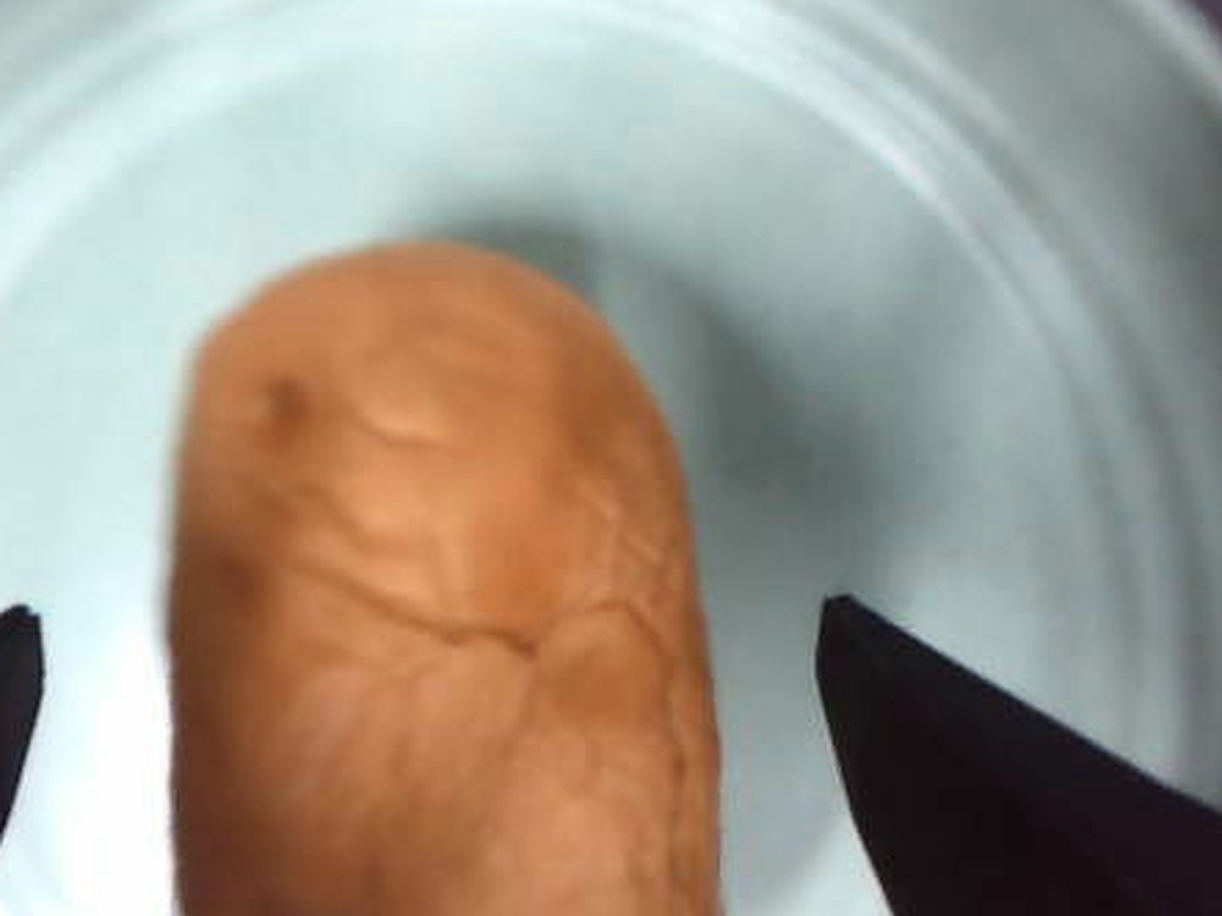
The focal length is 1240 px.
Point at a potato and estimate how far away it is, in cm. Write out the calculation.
Location: (448, 749)
Opposite edges: (169, 636), (701, 622)
Span in the image = √((701 - 169)² + (636 - 622)²) = 532 px
Real span ≈ 4.6 cm
Distance from the camera = focal length · real span / span in the image = 1240 · 4.6 / 532 = 10.7 cm
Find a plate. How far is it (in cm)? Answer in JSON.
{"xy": [633, 1], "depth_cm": 13.9}
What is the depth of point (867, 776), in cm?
11.2
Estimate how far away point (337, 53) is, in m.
0.145
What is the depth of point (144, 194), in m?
0.150
